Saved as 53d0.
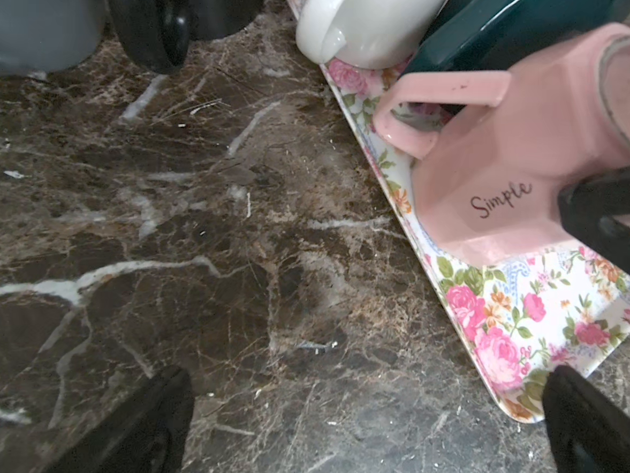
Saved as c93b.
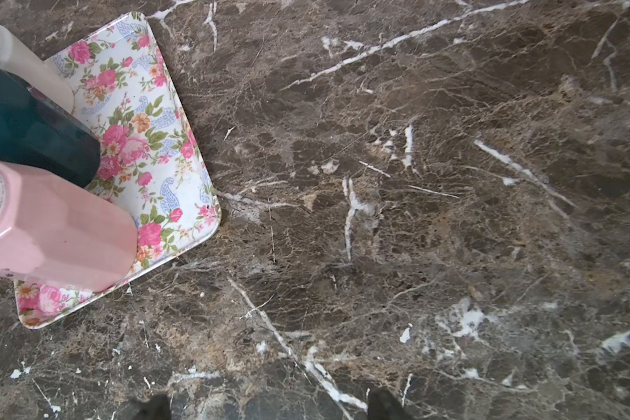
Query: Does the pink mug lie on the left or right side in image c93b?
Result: left
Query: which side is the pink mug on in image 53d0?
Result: right
